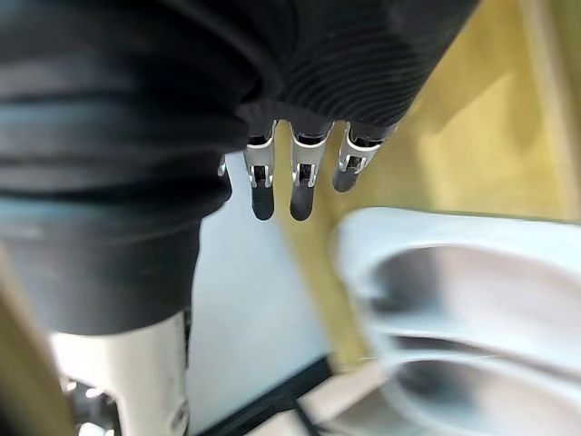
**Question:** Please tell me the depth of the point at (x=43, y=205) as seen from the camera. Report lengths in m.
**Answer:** About 0.044 m.

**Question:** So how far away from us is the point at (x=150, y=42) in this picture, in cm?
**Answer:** It's about 3.7 cm away.

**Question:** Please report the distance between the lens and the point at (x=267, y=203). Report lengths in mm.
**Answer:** About 158 mm from the camera.

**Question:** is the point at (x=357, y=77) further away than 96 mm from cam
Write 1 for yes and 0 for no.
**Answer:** 0

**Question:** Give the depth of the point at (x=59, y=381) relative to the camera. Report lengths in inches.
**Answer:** Looks like 11.0 in.

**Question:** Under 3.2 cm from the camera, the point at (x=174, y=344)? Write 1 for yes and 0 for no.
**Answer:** 0

